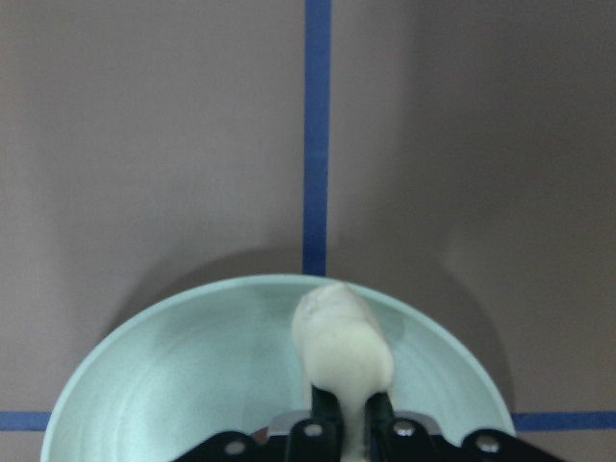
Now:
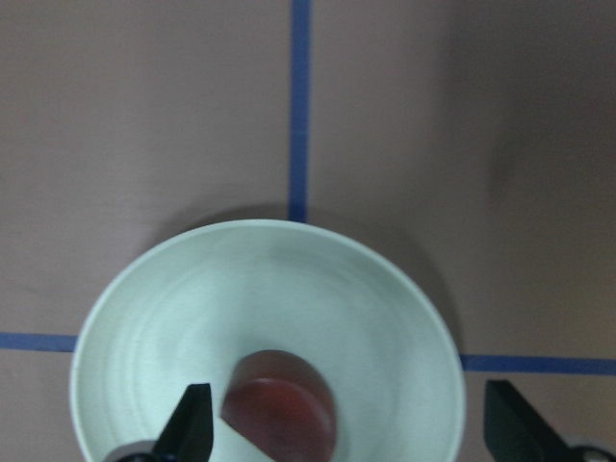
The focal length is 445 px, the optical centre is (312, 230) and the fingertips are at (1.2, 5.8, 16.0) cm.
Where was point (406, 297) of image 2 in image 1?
[447, 354]
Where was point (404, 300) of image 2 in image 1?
[445, 358]
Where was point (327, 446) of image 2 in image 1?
out of view
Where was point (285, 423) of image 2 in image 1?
out of view
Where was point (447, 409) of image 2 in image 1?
out of view
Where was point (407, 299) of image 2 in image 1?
[449, 356]
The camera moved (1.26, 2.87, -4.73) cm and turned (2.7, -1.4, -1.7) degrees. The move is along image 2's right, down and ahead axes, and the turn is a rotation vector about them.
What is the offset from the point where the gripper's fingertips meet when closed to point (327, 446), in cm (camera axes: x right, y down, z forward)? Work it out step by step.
Match in image 1: out of view, so can't triangulate
Depth by eye ≈ 21.4 cm
Right of the camera = (x - centre x) × depth / focal length = (327 - 312) × 21.4 / 445 = 0.7 cm
Down from the camera = (y - centre y) × depth / focal length = (446 - 230) × 21.4 / 445 = 10.4 cm
Offset = (right, down, depth) - fingertips = (0.7, 10.4, 21.4) - (1.2, 5.8, 16.0) = (-0.5, 4.6, 5.4) cm
Between the fingers? no
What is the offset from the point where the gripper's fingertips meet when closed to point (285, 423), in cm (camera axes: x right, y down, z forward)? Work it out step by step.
Match in image 1: out of view, so can't triangulate
Depth by eye ≈ 20.9 cm
Right of the camera = (x - centre x) × depth / focal length = (285 - 312) × 20.9 / 445 = -1.3 cm
Down from the camera = (y - centre y) × depth / focal length = (423 - 230) × 20.9 / 445 = 9.1 cm
Offset = (right, down, depth) - fingertips = (-1.3, 9.1, 20.9) - (1.2, 5.8, 16.0) = (-2.5, 3.3, 4.9) cm
Between the fingers? no
